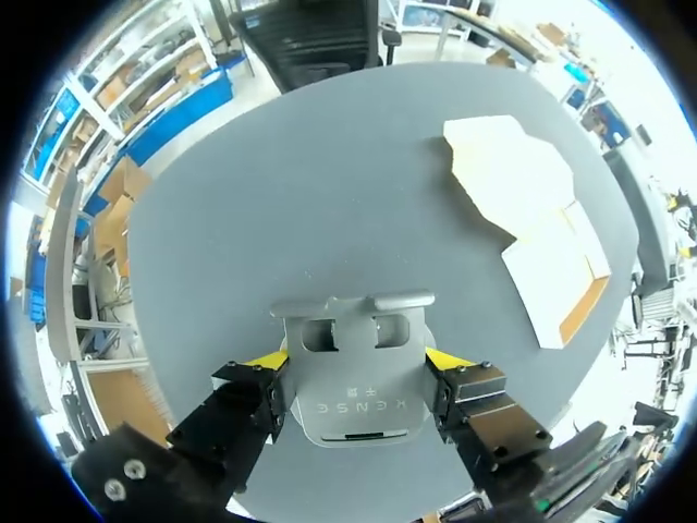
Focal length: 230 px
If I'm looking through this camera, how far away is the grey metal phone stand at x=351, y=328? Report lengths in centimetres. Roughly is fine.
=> 10 cm from the camera.
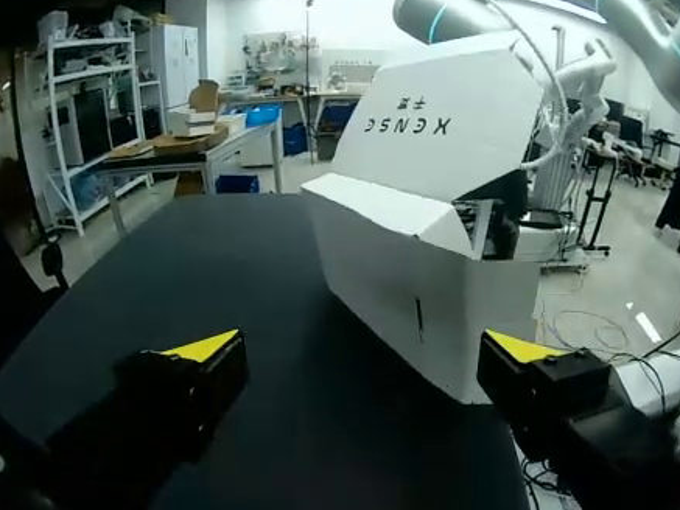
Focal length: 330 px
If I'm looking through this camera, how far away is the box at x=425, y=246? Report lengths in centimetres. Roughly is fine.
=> 19 cm from the camera.
